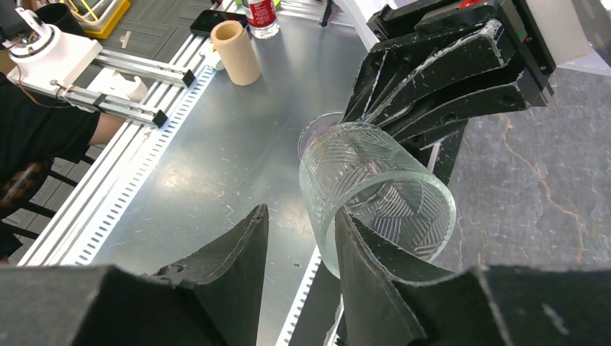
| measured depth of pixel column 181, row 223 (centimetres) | 51 |
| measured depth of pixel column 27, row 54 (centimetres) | 63 |
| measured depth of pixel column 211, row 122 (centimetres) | 60 |
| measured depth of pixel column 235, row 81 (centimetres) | 62 |
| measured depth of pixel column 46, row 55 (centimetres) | 65 |
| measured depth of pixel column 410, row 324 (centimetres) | 5 |
